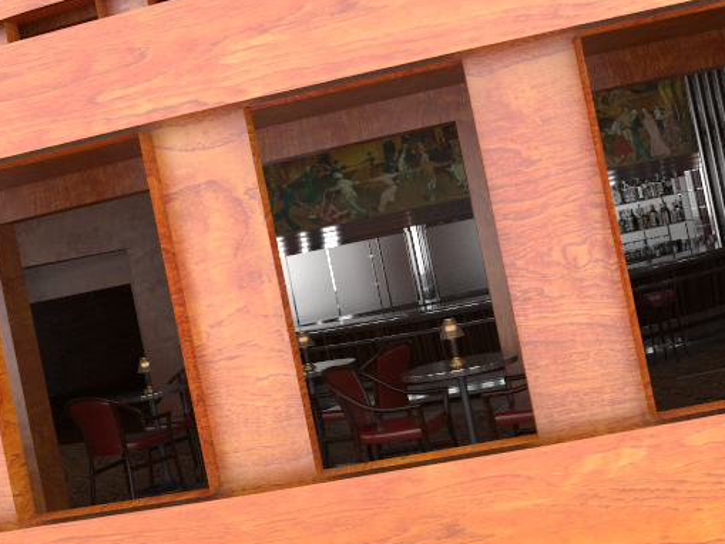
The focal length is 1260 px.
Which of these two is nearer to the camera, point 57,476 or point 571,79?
point 571,79

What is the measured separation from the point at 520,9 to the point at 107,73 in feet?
5.14

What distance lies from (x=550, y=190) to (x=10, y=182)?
3.89m

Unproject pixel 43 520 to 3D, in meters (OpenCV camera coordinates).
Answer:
(-1.33, 1.04, 5.18)

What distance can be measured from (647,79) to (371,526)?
363cm

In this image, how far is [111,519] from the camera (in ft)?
16.0

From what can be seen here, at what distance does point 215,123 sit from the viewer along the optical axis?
4.96 meters

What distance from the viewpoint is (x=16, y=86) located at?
4.86 metres

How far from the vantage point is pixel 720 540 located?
15.3 feet

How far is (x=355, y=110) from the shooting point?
7.37 meters

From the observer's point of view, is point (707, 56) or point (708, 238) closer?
point (707, 56)

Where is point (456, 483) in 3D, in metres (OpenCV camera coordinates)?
(0.34, 0.78, 4.70)

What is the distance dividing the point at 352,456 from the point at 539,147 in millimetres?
4603

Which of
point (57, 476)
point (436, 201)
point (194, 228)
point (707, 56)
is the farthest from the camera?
point (436, 201)

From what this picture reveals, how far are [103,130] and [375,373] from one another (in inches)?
139

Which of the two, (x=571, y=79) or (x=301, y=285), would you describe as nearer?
(x=571, y=79)

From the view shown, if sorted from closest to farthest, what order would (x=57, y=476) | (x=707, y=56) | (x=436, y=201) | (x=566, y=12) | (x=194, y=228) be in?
(x=566, y=12)
(x=194, y=228)
(x=707, y=56)
(x=57, y=476)
(x=436, y=201)

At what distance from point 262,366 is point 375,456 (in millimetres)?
4008

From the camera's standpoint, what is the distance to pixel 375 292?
55.7ft

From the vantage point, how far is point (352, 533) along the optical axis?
15.6 ft

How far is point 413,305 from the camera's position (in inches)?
654

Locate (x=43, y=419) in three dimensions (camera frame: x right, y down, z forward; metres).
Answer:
(-2.08, 0.97, 8.12)

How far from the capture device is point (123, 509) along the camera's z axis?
5.10 m
